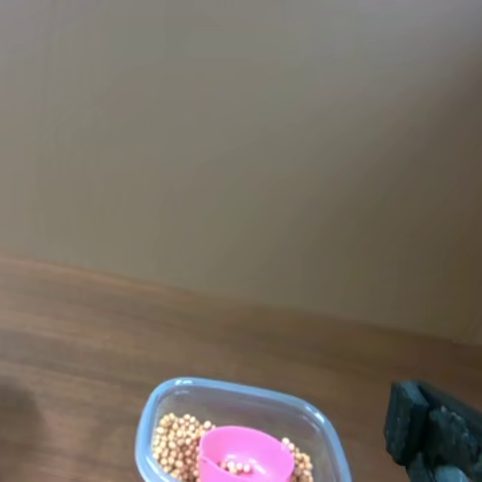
How much do the fingers need to go left or right to get in line with the pink scoop, in cm? right by 3.3
For the fingers to point straight at the container @ column 229, row 403, how much horizontal and vertical travel is needed, in cm? right by 3.3 and down by 21.9
Tell me how much farther the gripper must advance to line up with the pink scoop. Measure in cm. Just the number. 18.7
Robot self-check: advance 30 centimetres in gripper direction; still short of the container @ column 229, row 403? (yes/no) No.
